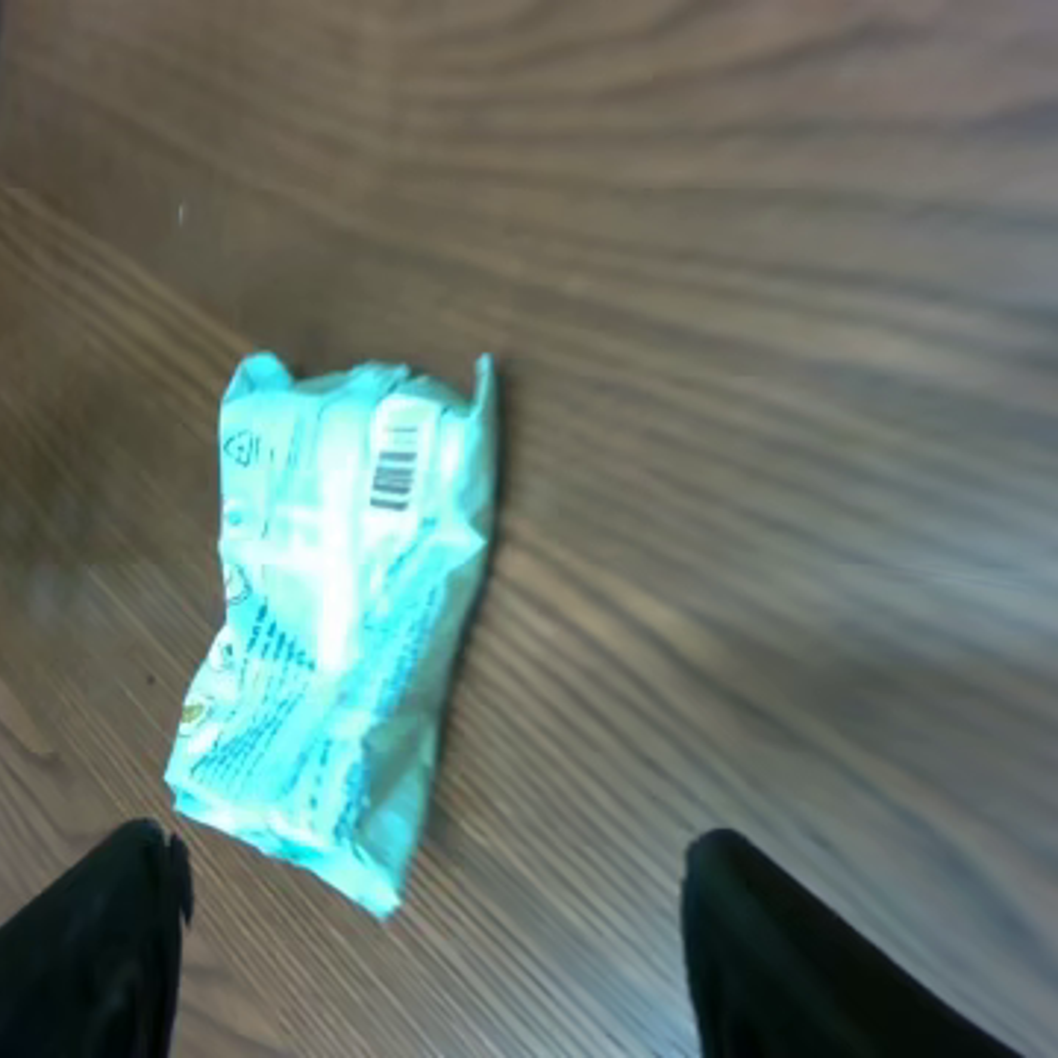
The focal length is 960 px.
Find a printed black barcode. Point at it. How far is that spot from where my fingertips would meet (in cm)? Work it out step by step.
Where the fingertips would meet: at (453, 875), depth ≈ 9.5 cm
Printed black barcode: at (395, 465), depth ≈ 21.1 cm
Forward = object depth - fingertip depth = 21.1 - 9.5 = 11.6 cm
Right of the fingertips ≈ -1.3 cm
Down from the fingertips ≈ -4.8 cm
Total distance = √(forward² + right² + down²) = √(11.6² + (-1.3)² + (-4.8)²) = 12.6 cm
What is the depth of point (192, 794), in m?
0.23
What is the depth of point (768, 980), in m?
0.07
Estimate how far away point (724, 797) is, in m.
0.19
